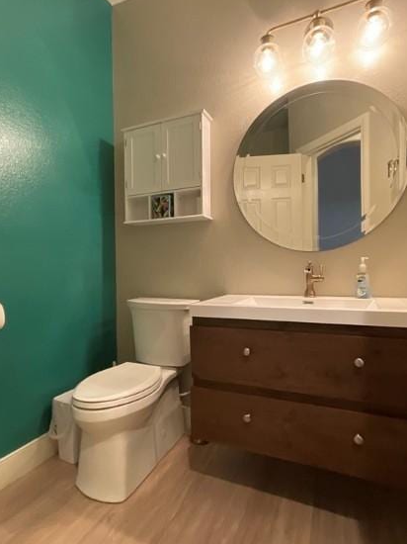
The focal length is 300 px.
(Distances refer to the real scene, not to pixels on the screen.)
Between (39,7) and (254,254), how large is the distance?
5.81 ft

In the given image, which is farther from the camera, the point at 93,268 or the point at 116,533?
the point at 93,268

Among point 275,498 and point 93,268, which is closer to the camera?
point 275,498

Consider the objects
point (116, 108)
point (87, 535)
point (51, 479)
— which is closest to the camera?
point (87, 535)

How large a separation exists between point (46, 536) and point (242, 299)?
1.27 m

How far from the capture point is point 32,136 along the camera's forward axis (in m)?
1.55

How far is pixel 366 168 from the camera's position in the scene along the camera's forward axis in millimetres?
1532

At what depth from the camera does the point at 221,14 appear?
1822 millimetres

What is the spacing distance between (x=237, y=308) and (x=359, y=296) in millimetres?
654

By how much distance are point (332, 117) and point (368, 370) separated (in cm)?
127

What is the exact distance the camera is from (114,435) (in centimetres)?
132

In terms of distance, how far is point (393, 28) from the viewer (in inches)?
58.1

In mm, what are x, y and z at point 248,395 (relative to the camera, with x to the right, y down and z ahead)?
(188, 516, 1256)

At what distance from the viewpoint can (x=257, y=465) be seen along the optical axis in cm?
153

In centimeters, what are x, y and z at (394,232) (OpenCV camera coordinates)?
(94, -19, 149)

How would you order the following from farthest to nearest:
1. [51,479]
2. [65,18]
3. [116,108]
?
[116,108] > [65,18] > [51,479]

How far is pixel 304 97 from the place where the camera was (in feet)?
5.36

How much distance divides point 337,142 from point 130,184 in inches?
48.3

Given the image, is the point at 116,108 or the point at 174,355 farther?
the point at 116,108

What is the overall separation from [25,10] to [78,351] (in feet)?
6.05

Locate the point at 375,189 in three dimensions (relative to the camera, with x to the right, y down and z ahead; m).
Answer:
(0.86, -0.41, 1.51)

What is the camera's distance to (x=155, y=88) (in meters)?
2.01

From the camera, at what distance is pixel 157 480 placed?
4.65ft
